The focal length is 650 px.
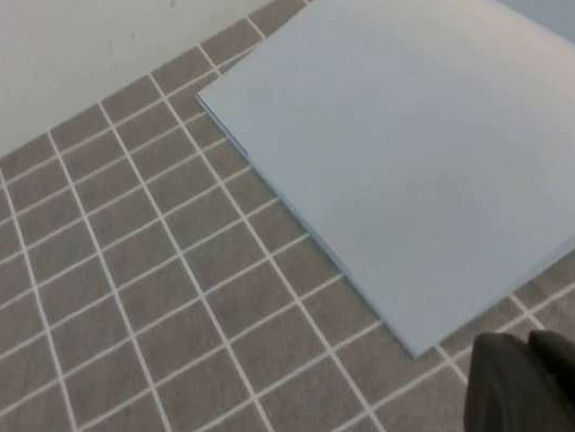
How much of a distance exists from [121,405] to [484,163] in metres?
0.265

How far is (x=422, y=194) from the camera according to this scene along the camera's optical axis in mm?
413

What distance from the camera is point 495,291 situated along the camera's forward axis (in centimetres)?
36.2

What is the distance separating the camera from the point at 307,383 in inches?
14.05

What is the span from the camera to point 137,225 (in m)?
0.460

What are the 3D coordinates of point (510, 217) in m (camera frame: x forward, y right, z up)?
(0.387, 0.130, -0.001)

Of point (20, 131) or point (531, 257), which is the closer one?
point (531, 257)

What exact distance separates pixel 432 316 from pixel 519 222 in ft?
0.254

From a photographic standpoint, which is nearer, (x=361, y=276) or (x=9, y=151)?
(x=361, y=276)

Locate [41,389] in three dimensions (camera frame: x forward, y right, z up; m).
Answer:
(0.392, -0.150, -0.106)

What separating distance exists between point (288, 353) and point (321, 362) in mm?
21

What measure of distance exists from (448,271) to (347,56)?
20.1cm

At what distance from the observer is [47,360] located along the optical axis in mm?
404

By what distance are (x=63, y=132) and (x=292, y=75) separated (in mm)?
199

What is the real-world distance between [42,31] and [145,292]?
0.224 meters

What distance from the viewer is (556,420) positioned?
8.2cm

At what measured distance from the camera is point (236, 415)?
1.162ft

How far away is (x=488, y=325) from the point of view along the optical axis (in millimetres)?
356

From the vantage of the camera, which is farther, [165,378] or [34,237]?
[34,237]

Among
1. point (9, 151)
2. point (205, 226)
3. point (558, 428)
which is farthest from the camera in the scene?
point (9, 151)

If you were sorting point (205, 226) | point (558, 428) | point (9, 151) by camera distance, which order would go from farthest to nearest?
point (9, 151), point (205, 226), point (558, 428)

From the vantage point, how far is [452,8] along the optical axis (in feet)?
1.638

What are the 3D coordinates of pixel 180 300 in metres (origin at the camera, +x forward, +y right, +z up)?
(0.411, -0.068, -0.054)
